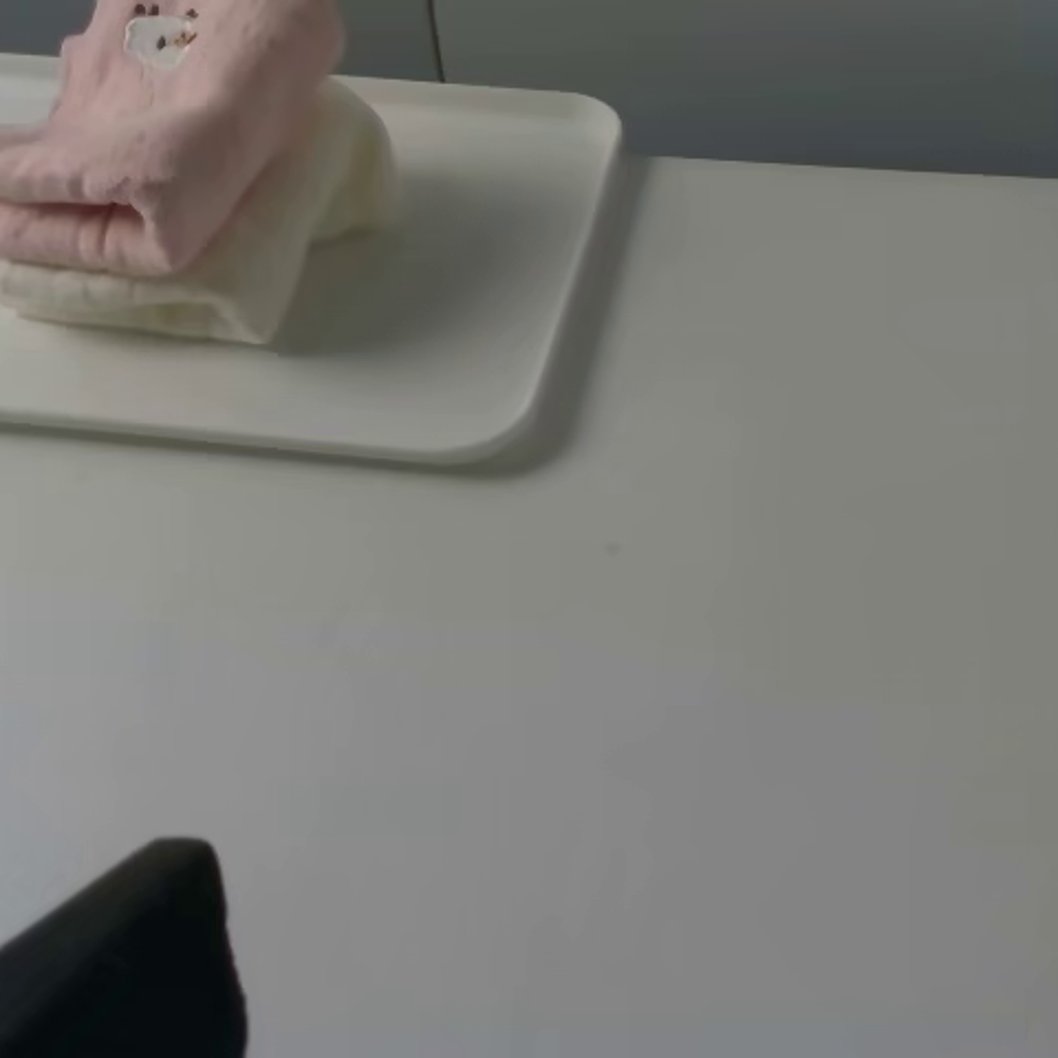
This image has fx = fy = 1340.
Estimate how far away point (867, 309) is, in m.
0.553
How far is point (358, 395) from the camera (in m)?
0.514
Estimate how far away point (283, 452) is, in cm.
49.5
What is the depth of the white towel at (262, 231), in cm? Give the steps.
True size ≈ 13.1 cm
Edges: (99, 325), (391, 158)
Size in the image = sqrt((391 - 99)^2 + (325 - 158)^2) = 336 px
Distance from the camera = focal length * true size / size in the image = 1340 * 13.1 / 336 = 52.2 cm
